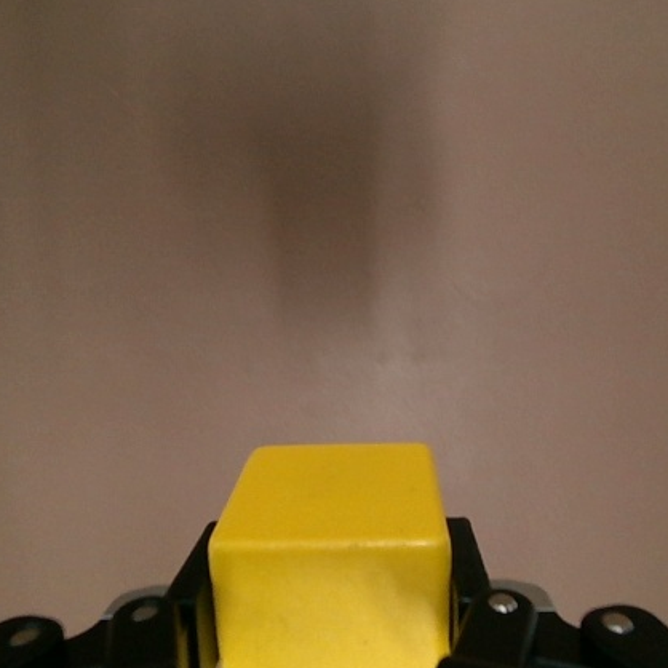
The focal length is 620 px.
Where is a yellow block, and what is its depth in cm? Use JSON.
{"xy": [331, 540], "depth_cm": 12.5}
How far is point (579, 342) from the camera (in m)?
0.37
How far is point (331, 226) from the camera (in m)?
0.35
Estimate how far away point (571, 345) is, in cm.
37.2
